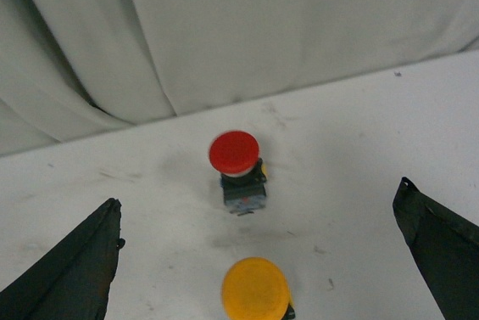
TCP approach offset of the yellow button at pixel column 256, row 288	4.1 cm
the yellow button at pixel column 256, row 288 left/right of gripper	Right
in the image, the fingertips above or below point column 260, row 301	Above
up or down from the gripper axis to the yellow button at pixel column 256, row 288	Down
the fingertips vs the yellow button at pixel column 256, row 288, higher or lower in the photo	Higher
